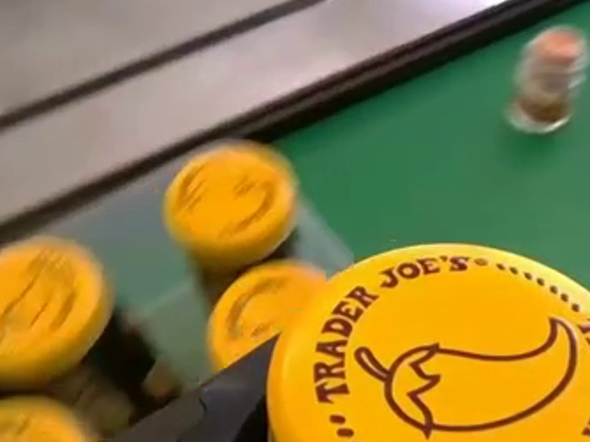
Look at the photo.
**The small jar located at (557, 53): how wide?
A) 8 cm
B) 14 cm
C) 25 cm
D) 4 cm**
D

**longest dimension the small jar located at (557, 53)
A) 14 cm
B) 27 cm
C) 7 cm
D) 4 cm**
C

